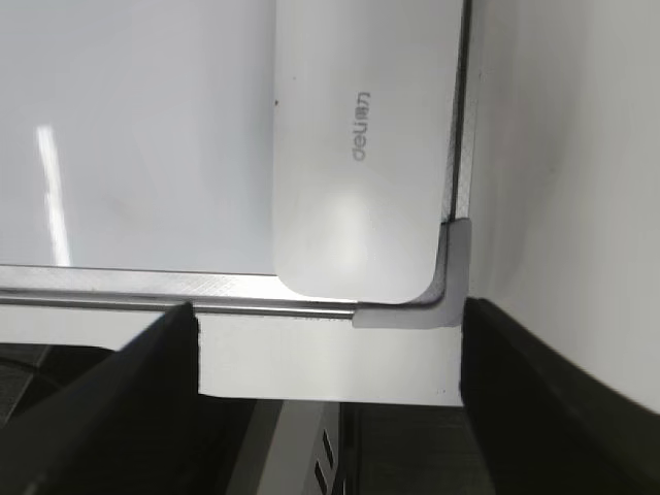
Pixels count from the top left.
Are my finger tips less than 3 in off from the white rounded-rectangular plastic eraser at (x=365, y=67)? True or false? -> false
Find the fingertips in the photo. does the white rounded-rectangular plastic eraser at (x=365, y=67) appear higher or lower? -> higher
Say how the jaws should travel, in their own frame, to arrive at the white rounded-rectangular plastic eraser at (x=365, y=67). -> right: 0.6 in, up: 1.9 in, forward: 3.9 in
